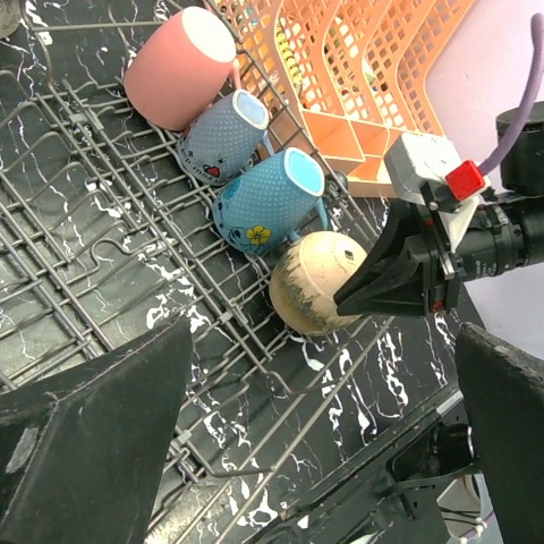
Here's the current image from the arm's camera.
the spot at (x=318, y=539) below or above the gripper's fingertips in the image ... below
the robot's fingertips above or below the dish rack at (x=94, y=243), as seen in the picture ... below
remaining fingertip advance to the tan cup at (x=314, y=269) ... 19 cm
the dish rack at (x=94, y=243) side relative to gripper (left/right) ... left
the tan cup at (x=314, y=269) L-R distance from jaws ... left: 1 cm
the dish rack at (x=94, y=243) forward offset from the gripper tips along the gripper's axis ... 18 cm
